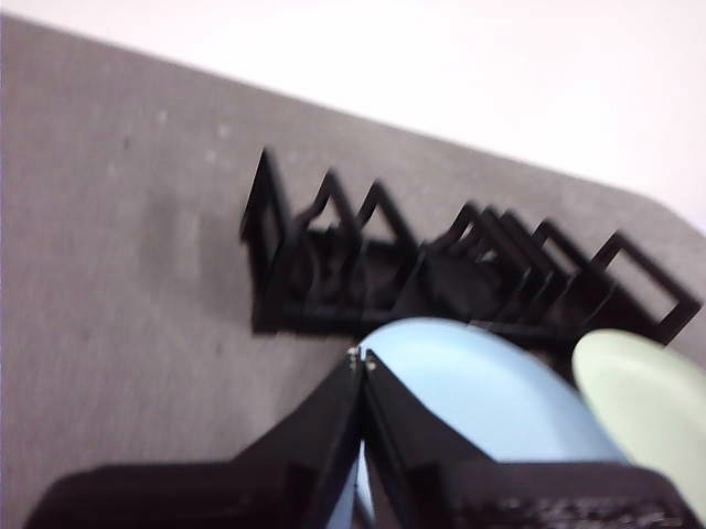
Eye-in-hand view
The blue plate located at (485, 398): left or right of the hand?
Right
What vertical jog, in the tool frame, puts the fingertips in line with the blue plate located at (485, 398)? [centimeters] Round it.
15 cm down
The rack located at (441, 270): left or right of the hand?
Right
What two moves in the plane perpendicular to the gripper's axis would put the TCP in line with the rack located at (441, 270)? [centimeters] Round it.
7 cm right and 9 cm down
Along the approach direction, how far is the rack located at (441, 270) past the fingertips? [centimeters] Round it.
31 cm
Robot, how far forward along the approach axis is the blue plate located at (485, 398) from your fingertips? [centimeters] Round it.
20 cm
